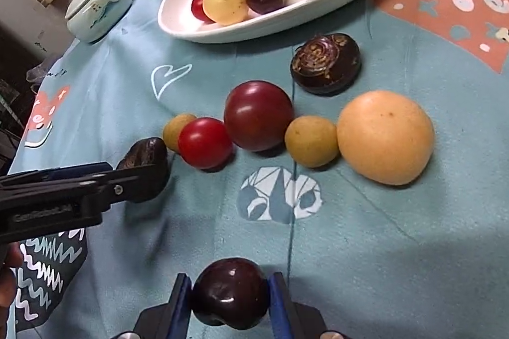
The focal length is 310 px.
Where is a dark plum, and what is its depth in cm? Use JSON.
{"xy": [229, 292], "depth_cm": 10.7}
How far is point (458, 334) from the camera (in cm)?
8.9
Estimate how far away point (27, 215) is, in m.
0.112
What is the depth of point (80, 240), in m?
0.241
